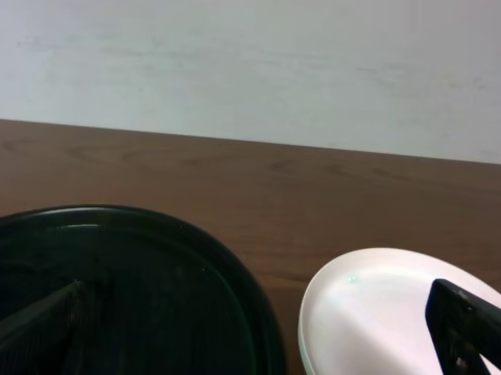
I'd like to know the vertical offset, gripper frame, from my fingers' line to the white plate @ (363,333). Roughly is fine.
16 centimetres down

How far should the hand move laterally to line up with the white plate @ (363,333)? Roughly is fine.
9 centimetres right

What advance is still needed to bring the fingertips level with the white plate @ (363,333)? Roughly is fine.
roughly 13 centimetres

